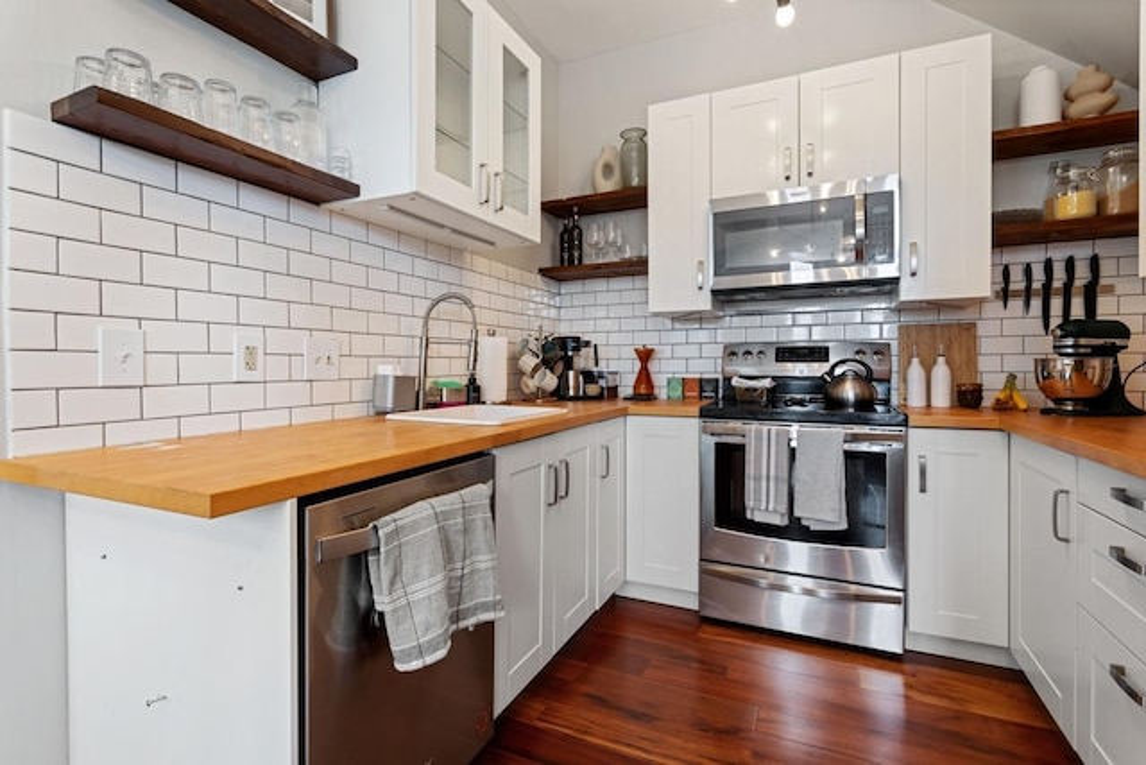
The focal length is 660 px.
Prompt: I want the one farther from the camera, the striped dish towel at (436, 574) or the glass jar with lid at (1118, 181).
Response: The glass jar with lid, it's more distant.

Prompt: I want the one farther from the camera, the white lower cabinet at (1043, 572) or the white towel on oven handle at (767, 475).
Response: The white towel on oven handle, it's more distant.

Prompt: I'm wondering whether the glass jar with lid at (1118, 181) is less wide than 0.23 meters. (Y/N)
Response: Y

Prompt: Please report the distance between the lens and the stainless steel range at (804, 495).
Response: I'd say 2.26 meters.

